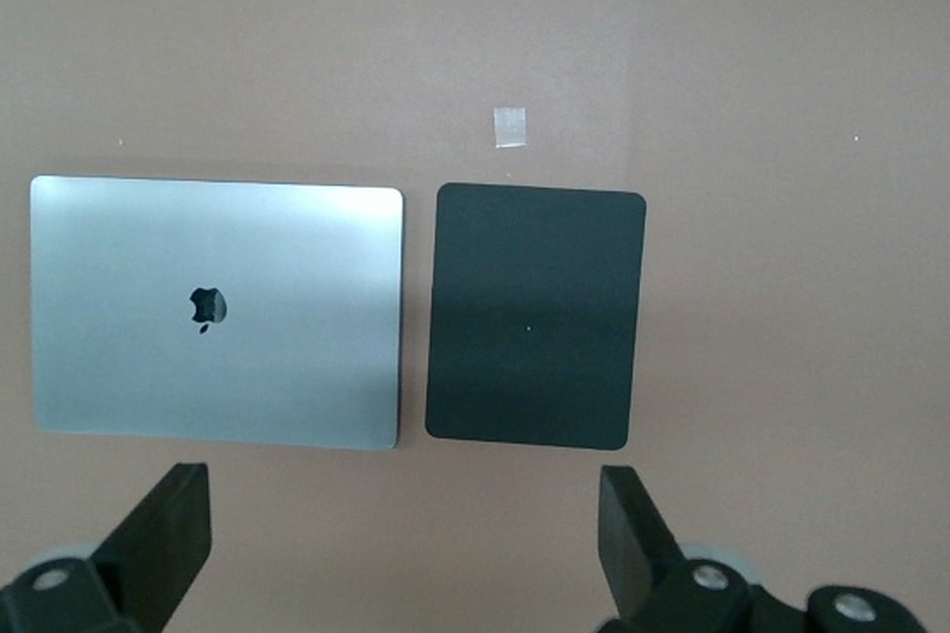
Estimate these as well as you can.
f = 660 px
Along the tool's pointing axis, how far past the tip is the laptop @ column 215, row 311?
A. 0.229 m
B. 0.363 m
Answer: B. 0.363 m
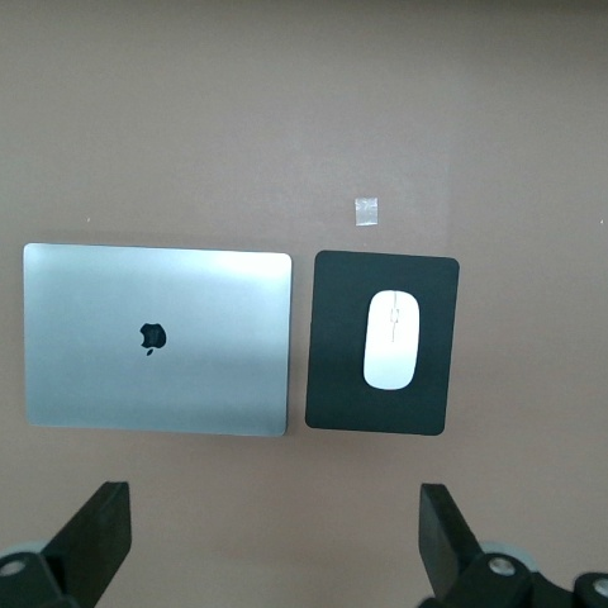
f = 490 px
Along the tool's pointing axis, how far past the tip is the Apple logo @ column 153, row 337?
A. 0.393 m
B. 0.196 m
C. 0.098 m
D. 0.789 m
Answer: A. 0.393 m
